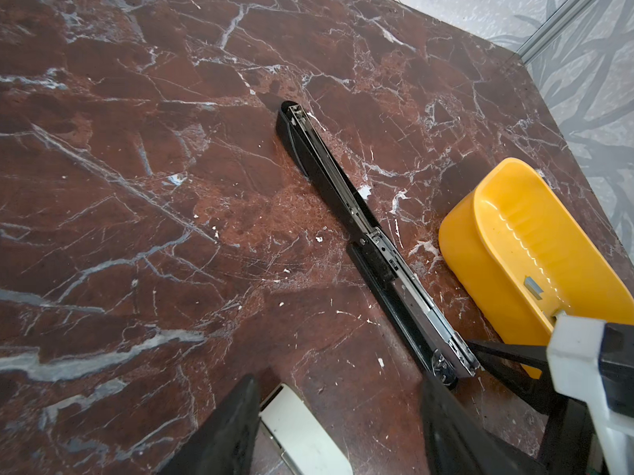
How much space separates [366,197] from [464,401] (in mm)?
204

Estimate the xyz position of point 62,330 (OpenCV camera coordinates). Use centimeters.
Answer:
(-14.6, 5.0, 16.8)

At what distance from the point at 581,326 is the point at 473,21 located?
693 mm

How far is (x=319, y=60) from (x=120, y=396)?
35.8cm

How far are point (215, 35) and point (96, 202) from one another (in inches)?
8.02

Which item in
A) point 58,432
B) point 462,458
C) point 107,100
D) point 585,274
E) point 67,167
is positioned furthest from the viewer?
point 585,274

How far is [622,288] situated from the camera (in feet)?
0.921

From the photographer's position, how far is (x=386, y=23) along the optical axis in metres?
0.428

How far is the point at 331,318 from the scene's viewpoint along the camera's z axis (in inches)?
8.76

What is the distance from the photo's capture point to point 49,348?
0.164 m

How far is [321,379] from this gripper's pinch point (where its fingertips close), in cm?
12.1

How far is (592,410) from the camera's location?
0.121m

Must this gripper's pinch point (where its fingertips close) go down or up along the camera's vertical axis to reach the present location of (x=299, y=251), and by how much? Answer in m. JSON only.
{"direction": "up", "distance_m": 0.039}

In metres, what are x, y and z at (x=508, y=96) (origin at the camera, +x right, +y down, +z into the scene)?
(0.389, -0.266, 0.506)

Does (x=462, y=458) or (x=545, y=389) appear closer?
(x=462, y=458)

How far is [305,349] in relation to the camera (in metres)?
0.208

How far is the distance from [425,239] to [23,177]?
0.329m

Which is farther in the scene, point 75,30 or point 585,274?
point 585,274

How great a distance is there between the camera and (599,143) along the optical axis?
1.762 feet

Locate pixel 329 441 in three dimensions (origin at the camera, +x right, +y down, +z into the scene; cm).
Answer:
(0.8, 11.3, 15.8)

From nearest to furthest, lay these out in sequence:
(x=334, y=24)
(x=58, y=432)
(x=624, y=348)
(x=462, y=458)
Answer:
(x=462, y=458) < (x=624, y=348) < (x=58, y=432) < (x=334, y=24)

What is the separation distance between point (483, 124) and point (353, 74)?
24.8 cm

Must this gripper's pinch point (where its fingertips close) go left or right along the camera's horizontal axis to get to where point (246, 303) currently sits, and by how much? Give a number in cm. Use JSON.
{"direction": "left", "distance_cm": 5.9}

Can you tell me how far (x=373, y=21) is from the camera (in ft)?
1.360

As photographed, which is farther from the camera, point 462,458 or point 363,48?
point 363,48

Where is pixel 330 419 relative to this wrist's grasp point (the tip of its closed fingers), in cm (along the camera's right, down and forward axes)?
(0.3, 7.4, 10.2)

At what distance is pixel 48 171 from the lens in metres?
0.195
